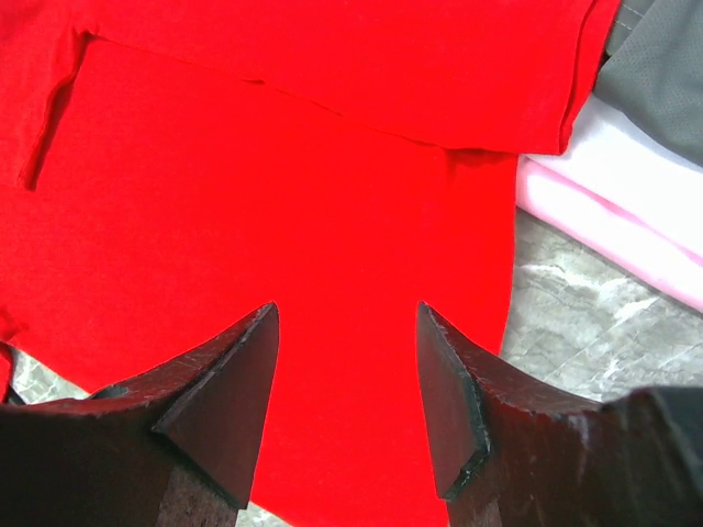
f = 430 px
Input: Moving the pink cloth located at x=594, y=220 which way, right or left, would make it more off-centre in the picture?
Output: Right
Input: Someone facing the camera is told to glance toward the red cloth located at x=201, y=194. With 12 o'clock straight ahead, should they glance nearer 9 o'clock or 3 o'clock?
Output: 3 o'clock
